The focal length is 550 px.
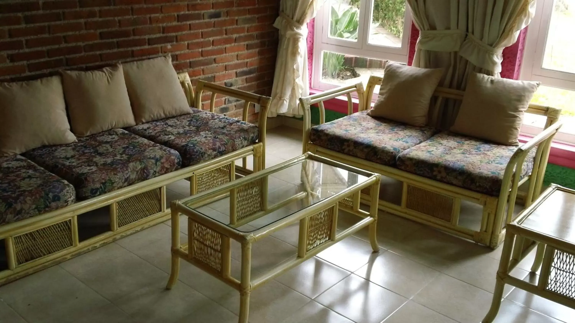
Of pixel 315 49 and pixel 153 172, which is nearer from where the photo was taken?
pixel 153 172

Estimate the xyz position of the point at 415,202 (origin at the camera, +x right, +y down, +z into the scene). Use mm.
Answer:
(752, 244, 3266)

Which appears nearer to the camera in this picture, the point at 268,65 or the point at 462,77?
the point at 462,77

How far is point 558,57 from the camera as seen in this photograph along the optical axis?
3.63m

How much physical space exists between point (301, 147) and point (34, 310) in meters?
2.54

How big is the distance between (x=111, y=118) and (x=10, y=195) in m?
0.97

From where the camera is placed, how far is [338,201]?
2584mm

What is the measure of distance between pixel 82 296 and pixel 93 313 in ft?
0.51

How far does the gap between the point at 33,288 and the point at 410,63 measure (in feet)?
9.76

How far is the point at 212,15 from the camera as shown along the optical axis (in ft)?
13.5

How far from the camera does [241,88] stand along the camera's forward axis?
4.58 metres

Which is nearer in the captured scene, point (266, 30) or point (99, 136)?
point (99, 136)

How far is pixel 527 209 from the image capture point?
2455mm

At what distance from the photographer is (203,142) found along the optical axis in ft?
10.7

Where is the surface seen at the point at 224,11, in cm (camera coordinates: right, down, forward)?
(-48, -114, 420)

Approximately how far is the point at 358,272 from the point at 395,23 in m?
2.31

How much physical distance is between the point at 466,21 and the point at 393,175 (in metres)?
1.20

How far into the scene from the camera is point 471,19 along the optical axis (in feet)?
11.8

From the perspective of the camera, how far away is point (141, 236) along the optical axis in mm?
3051

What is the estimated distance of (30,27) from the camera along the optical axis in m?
3.16

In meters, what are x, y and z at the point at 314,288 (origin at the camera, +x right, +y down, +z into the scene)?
(0.13, 0.60, 2.62)

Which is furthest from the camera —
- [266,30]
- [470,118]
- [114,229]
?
[266,30]

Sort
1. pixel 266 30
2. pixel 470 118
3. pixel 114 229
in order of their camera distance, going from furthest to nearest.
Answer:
pixel 266 30 > pixel 470 118 > pixel 114 229
